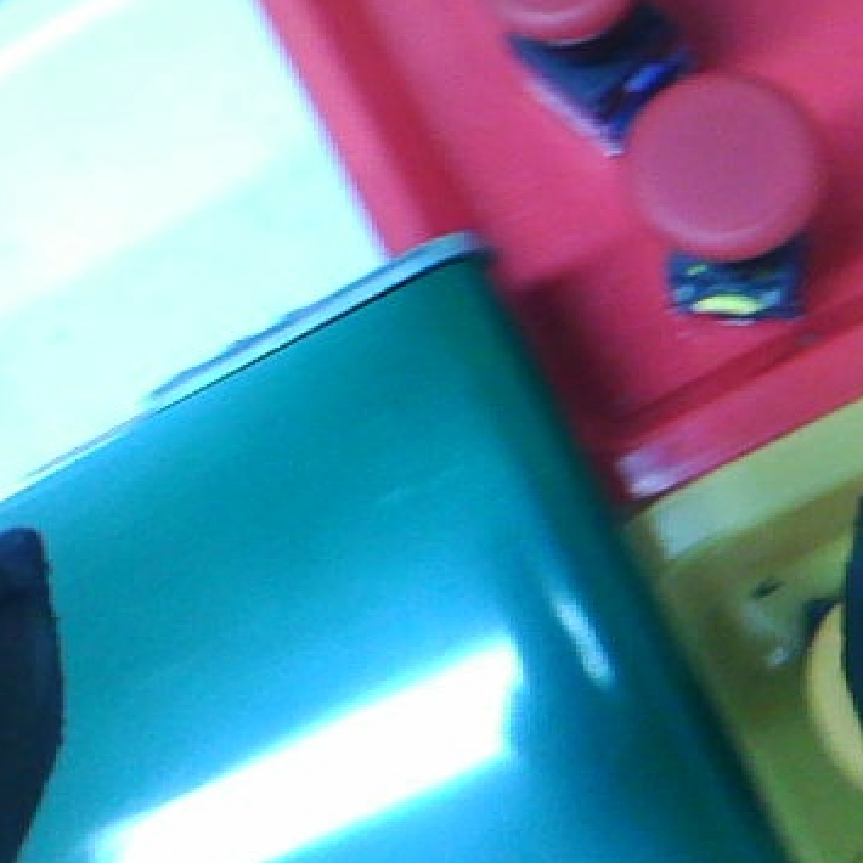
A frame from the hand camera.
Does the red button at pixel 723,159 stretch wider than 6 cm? no
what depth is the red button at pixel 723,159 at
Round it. 23 cm
